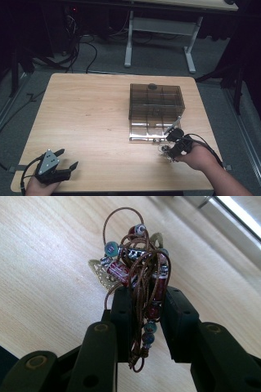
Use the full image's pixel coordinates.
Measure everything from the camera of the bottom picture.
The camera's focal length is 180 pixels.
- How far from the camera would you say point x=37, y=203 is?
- The depth is 0.134 m.
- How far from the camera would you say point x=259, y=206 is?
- The depth is 0.128 m.
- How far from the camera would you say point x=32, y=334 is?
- The depth is 0.156 m.
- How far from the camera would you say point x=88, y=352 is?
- The depth is 0.059 m.
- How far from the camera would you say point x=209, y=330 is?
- The depth is 0.071 m.
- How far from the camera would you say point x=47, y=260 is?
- The depth is 0.142 m.
